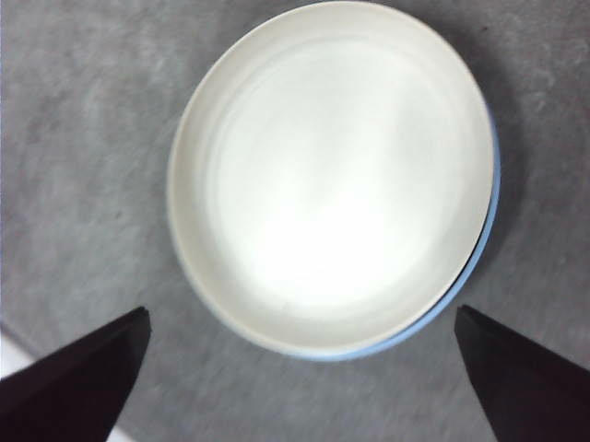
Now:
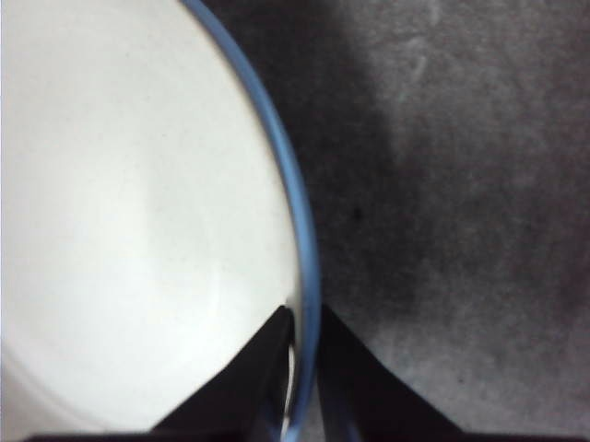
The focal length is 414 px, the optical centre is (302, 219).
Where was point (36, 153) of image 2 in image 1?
[296, 127]
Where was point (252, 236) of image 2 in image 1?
[431, 180]
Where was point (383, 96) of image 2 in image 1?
[519, 117]
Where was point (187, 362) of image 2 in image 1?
[366, 257]
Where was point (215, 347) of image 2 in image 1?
[389, 247]
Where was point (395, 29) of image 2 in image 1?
[530, 87]
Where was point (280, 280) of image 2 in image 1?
[445, 205]
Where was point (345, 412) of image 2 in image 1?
on the gripper
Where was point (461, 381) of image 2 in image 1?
[545, 271]
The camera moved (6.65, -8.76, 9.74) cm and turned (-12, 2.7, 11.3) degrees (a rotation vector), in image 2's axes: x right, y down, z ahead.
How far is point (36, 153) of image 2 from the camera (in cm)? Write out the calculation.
Match in image 1: (296, 127)
Lens distortion: small
Corrected for the turn = (296, 127) rotated by (12, -2.7, -11.3) degrees = (247, 36)
Disparity in x = 247 - 36 = 211 px
Pixels from centre = 247 - 302 = -55 px
Depth = (focal length · move right - pixels from centre · move ahead) / disparity = (414 · 6.65 - (-55) · 9.74) / 211 = (2753.1 - (-535.7)) / 211 = 3288.8 / 211 = 15.6 cm
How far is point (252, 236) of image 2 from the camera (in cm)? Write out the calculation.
Match in image 1: (431, 180)
Lens distortion: small
Corrected for the turn = (431, 180) rotated by (12, -2.7, -11.3) degrees = (397, 67)
Disparity in y = 67 - 236 = -169 px
Pixels from centre = 67 - 219 = -152 px
Depth = (focal length · move down - pixels from centre · move ahead) / disparity = (414 · (-8.76) - (-152) · 9.74) / (-169) = (-3626.64 - (-1480.48)) / (-169) = -2146.16 / (-169) = 12.7 cm
